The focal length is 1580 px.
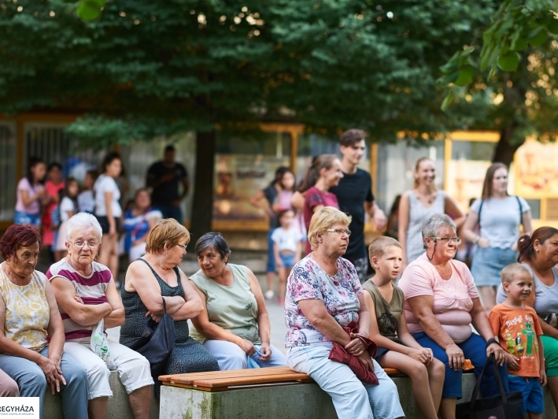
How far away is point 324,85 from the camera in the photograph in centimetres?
2390

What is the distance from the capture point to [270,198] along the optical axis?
25263mm

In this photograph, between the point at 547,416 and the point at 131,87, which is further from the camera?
the point at 131,87

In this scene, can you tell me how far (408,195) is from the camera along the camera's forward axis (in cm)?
1491

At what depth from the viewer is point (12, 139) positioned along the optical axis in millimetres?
31613

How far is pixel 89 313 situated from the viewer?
32.0 feet

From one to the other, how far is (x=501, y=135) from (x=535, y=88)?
11.4ft

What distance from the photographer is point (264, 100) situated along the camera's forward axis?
1028 inches

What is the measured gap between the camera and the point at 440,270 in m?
11.3

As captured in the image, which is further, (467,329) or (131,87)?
(131,87)

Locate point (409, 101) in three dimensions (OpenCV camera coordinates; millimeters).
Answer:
(2124, -1747, 25684)

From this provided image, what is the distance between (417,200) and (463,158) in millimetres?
24177

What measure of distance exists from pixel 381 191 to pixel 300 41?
46.7ft

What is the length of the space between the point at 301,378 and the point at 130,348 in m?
1.28

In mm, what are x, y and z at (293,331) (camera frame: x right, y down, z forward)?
(90, 775, 10003)

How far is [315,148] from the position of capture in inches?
1379

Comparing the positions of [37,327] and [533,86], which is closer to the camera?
[37,327]

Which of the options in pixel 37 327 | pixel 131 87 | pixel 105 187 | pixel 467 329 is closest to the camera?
pixel 37 327

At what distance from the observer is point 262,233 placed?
34.7 meters

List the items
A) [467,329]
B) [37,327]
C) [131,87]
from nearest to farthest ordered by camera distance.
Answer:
[37,327]
[467,329]
[131,87]

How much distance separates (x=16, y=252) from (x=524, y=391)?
13.1ft

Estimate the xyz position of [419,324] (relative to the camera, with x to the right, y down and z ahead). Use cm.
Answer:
(99, 81, 1115)

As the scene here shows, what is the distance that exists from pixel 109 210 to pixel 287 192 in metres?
3.35
